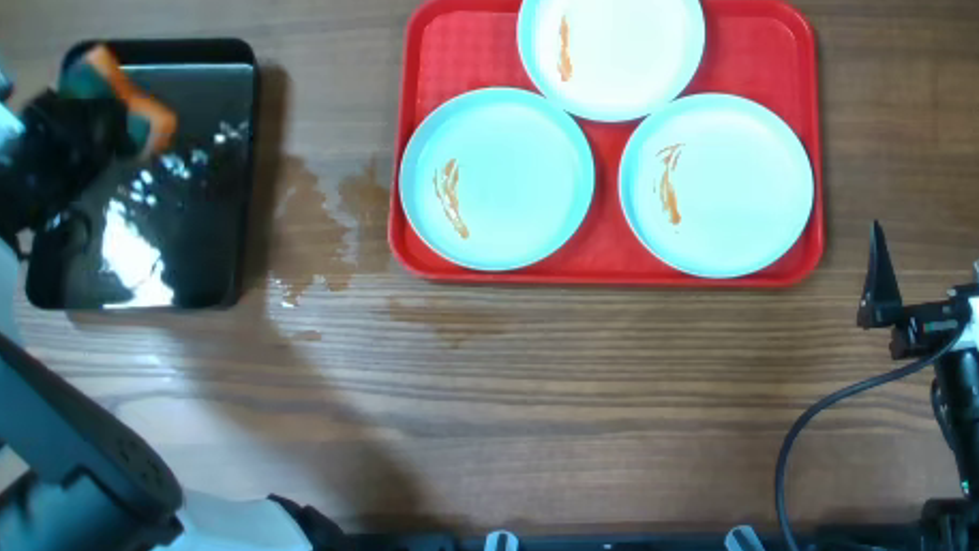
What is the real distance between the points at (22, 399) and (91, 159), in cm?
34.6
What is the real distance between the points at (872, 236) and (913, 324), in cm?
8.3
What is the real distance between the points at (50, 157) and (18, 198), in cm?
4.5
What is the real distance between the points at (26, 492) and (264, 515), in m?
0.232
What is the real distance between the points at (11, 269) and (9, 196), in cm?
13.0
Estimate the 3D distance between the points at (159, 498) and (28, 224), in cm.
35.3
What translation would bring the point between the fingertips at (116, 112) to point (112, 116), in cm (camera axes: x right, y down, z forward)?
0.2, 0.5, -1.1
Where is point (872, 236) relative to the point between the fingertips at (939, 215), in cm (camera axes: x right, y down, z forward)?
-5.2, 1.6, -0.4
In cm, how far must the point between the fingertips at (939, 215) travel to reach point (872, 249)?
5.7
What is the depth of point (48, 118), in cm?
72.3
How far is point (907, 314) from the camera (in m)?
0.686
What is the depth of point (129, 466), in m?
0.460
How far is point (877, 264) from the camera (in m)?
0.712
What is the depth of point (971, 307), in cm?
68.4
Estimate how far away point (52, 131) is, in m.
0.728
